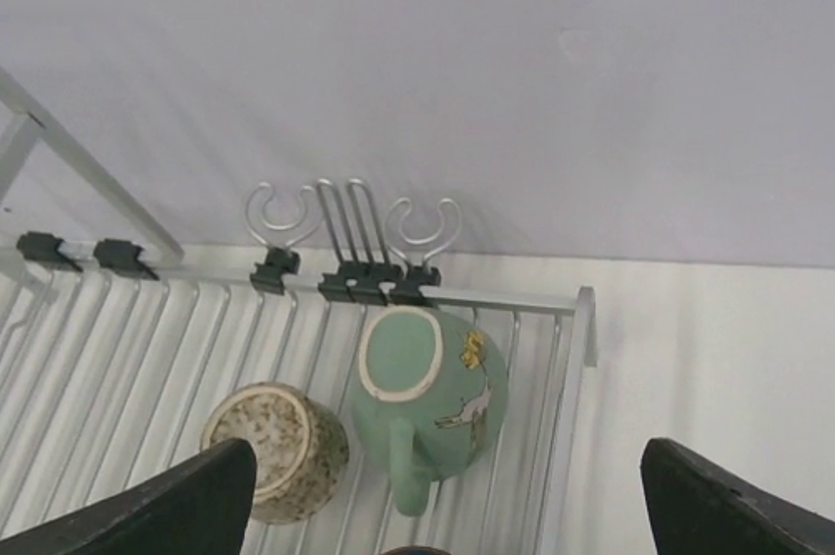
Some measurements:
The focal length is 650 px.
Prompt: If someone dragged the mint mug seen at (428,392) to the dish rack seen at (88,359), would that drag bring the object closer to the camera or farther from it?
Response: Farther.

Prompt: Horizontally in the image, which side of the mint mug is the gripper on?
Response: Right.

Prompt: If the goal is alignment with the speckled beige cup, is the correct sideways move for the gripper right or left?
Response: Left.

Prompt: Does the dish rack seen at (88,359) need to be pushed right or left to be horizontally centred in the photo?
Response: Right.

